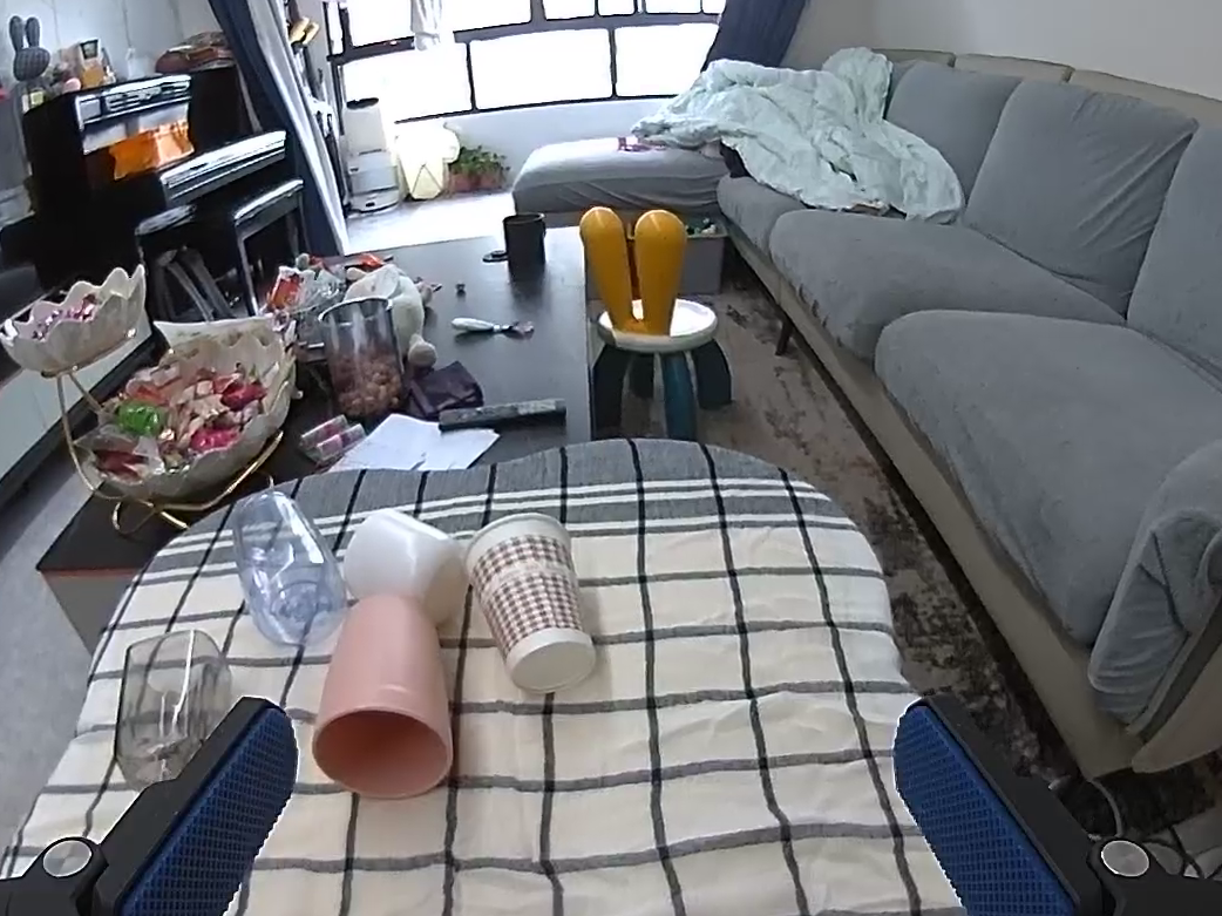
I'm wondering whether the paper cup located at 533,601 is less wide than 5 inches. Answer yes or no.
Yes.
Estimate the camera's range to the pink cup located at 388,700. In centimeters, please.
That's 32.4 centimeters.
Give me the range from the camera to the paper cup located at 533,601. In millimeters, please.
Around 397 millimeters.
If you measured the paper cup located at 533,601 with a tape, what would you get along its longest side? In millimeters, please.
107 millimeters.
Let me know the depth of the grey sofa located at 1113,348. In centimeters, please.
The grey sofa located at 1113,348 sits about 94.4 centimeters away.
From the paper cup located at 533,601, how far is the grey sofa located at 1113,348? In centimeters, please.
Best guess: 108.2 centimeters.
